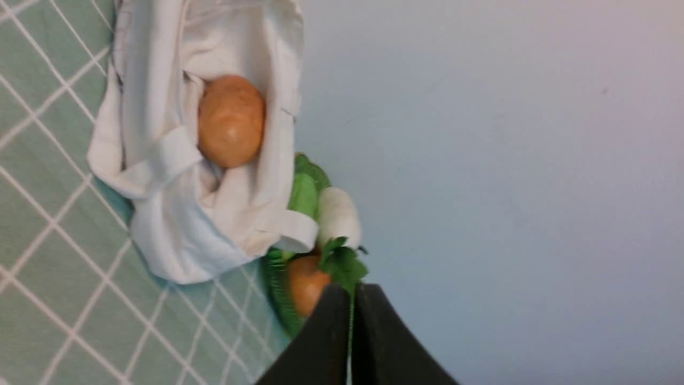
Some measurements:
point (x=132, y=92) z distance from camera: 305 mm
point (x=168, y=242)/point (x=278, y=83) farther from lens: point (x=278, y=83)
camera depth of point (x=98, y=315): 267 mm
